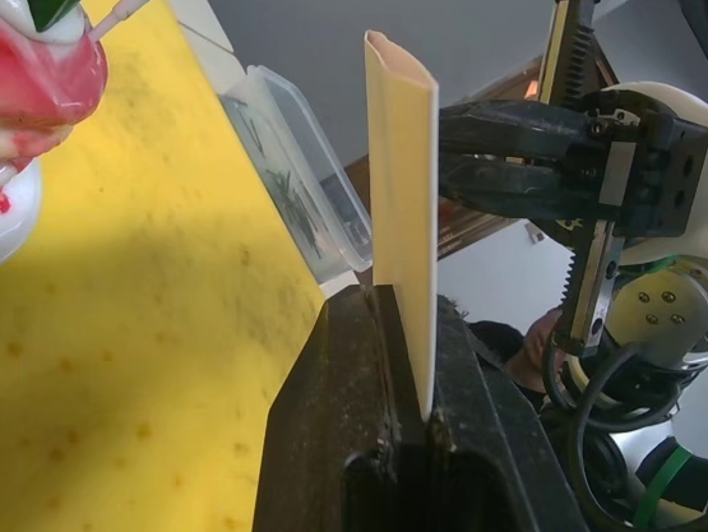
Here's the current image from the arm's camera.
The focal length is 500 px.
**Question:** Am I right that the spot at column 65, row 266 is closer to the camera than the spot at column 406, row 388, or not? Reply YES or NO.
**Answer:** NO

**Question:** Checking: how far is the spot at column 38, row 355 from my camera right now, in millimeters? Number only.
**Answer:** 155

**Question:** Nearer to camera: the spot at column 112, row 410, or the spot at column 282, row 130?
**Answer:** spot at column 112, row 410

**Question:** the spot at column 156, row 364 further than 400 millimeters from cam
Reply YES or NO.
**Answer:** NO

**Question:** Estimate how far from the lens the spot at column 46, row 148 is. Answer in millimeters. Number only.
**Answer:** 140

**Question:** Estimate the distance that separates the spot at column 156, row 364 and the spot at column 282, row 130. Answer in millimeters. Number only.
**Answer:** 286

